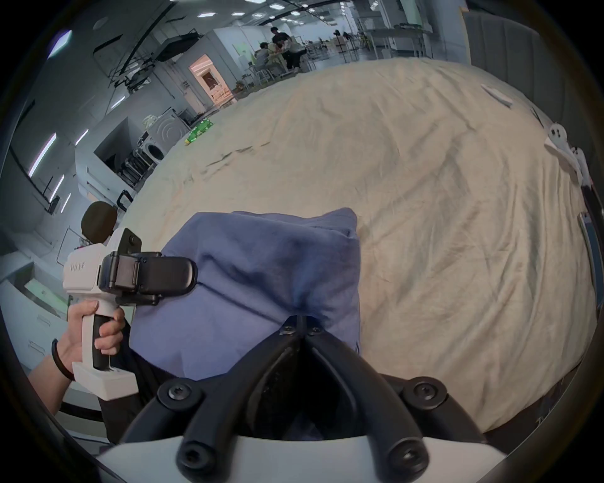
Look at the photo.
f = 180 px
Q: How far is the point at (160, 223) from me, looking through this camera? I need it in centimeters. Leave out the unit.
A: 33.1
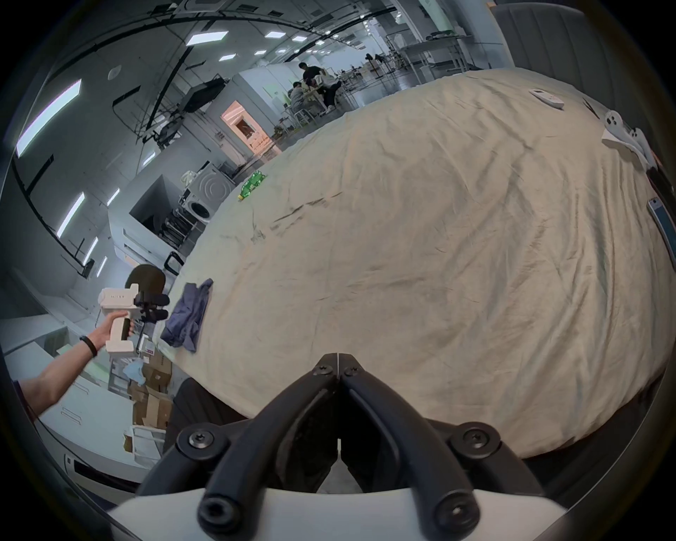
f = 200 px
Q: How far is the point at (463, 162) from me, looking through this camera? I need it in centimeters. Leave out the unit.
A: 22.3
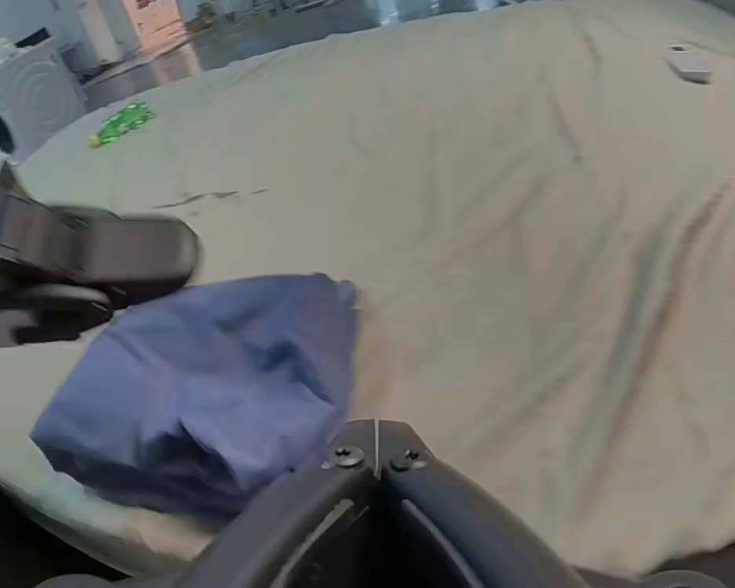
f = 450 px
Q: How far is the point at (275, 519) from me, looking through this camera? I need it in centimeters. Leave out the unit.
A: 7.3
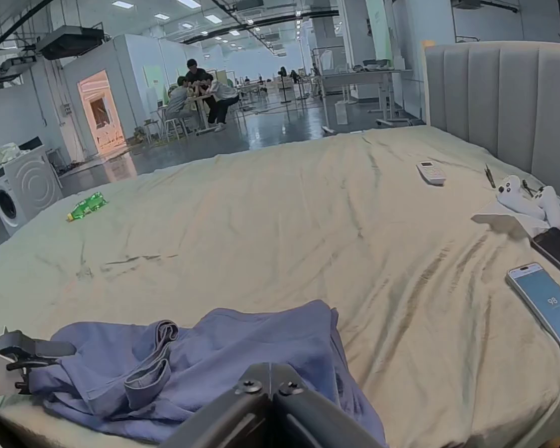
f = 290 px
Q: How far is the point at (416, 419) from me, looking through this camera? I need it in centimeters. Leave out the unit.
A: 20.2
